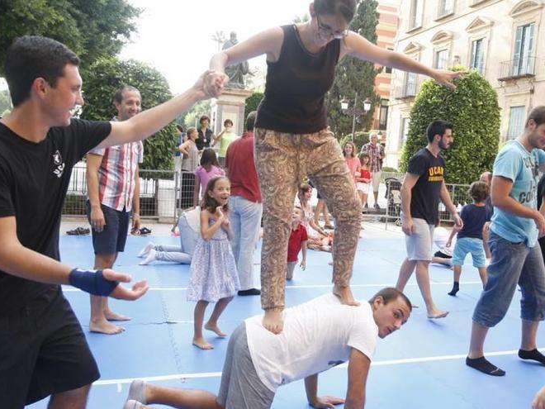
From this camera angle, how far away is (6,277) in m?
2.12

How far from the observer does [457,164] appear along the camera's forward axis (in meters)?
16.0

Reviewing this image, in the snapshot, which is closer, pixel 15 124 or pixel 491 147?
pixel 15 124

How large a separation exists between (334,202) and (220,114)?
44.0 ft

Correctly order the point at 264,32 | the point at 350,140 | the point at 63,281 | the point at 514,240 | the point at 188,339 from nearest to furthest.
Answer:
the point at 63,281 < the point at 264,32 < the point at 514,240 < the point at 188,339 < the point at 350,140

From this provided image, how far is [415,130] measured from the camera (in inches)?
650

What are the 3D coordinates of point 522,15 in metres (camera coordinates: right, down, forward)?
(11.44, -8.67, 24.09)

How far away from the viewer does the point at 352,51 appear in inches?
128

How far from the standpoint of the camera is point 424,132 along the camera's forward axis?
1633 cm

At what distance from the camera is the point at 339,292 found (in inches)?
129

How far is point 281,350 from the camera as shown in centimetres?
282

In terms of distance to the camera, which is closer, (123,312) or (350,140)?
(123,312)

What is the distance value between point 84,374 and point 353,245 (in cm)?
168

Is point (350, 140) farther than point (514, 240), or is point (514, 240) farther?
point (350, 140)

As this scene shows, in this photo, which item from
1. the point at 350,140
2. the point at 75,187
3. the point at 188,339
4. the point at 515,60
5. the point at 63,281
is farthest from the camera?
the point at 350,140

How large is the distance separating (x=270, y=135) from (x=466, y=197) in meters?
12.8

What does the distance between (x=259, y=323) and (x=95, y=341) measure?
227cm

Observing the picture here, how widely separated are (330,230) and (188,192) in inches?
129

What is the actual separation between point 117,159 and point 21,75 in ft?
9.22

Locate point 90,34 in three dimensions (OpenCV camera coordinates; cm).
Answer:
(-472, -442, 1439)

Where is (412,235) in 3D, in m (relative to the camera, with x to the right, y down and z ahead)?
(1.47, 0.33, 5.59)

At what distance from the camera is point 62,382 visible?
7.43ft

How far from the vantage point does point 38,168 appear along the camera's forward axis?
2199mm
